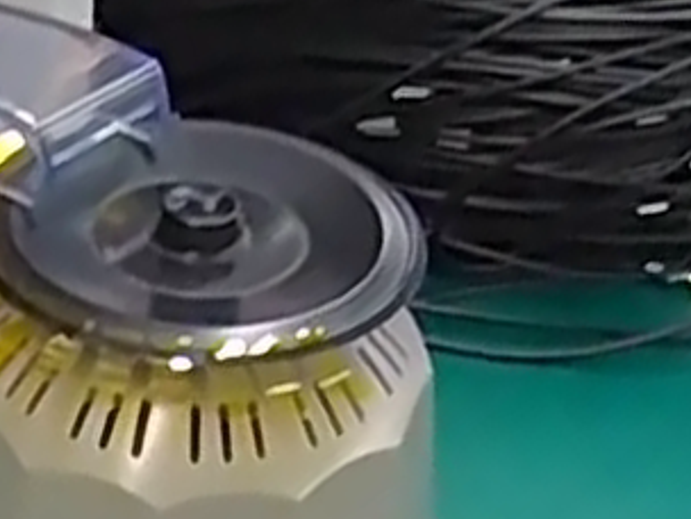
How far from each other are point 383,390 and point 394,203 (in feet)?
0.17

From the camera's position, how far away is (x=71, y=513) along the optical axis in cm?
39.4

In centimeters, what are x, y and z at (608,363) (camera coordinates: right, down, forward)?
(10.5, 4.2, 64.8)

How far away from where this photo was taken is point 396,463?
43.5 centimetres

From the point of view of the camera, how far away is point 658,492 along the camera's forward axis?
0.66 m

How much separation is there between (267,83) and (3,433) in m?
0.33

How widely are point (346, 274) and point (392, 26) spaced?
0.793 ft

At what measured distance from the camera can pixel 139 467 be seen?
0.39 metres

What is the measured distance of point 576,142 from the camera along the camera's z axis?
630 millimetres

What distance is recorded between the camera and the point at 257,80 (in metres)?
0.70

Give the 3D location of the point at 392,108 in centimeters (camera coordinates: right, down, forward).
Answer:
(1.8, -6.1, 64.8)

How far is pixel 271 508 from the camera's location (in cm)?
39.3

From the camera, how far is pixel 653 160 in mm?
635

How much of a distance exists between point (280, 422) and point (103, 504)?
1.92 inches

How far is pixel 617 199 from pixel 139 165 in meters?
0.27

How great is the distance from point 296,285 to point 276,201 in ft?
0.12

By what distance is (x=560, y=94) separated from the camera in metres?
0.63

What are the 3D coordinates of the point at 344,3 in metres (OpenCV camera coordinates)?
(-0.001, -0.104, 0.652)
